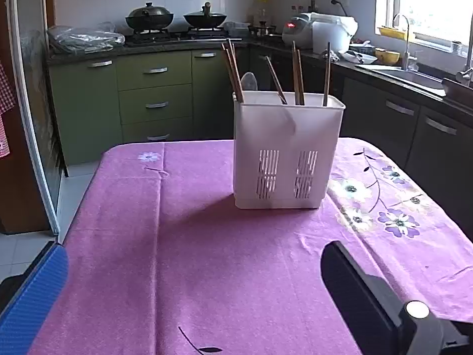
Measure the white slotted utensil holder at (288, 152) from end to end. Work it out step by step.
Physical span ≈ 16.4 cm
Edges: (287, 208), (290, 92)
Apparent span = √((290 - 287)² + (208 - 92)²) = 116 px
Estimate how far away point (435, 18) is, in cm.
116.3
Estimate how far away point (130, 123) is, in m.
1.92
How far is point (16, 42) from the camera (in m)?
1.01
